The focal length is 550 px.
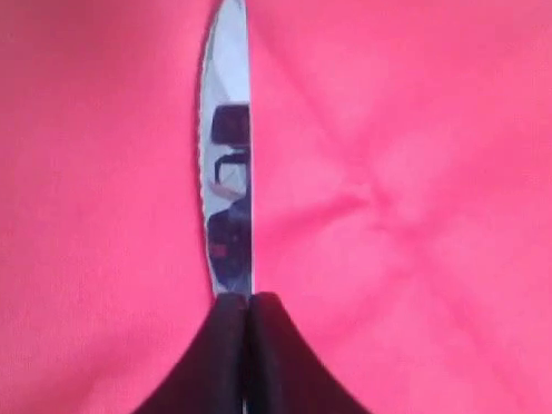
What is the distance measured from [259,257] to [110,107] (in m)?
0.066

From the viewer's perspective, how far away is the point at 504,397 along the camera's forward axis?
6.83 inches

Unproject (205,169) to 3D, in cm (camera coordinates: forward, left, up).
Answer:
(16.8, 2.2, 1.2)

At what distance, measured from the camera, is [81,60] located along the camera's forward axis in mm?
165

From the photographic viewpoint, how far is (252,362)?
0.332 feet

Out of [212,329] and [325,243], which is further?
[325,243]

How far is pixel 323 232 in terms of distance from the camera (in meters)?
0.169

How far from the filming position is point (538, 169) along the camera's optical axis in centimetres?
16.6

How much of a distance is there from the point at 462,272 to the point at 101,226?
4.36 inches

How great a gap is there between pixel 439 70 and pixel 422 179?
0.032 meters

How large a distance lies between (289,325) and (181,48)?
0.099 meters

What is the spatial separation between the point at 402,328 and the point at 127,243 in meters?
0.088

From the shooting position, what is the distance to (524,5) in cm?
16.0

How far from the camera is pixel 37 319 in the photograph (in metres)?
0.173

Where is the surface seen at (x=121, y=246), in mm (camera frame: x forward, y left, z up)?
(170, 48, -12)

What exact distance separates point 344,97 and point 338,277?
5.5cm

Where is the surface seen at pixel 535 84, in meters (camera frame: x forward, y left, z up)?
(0.163, -0.075, 0.036)

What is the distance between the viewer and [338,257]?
17.0 cm

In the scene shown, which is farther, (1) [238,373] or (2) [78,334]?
(2) [78,334]

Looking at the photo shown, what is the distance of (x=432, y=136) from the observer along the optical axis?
16.6cm
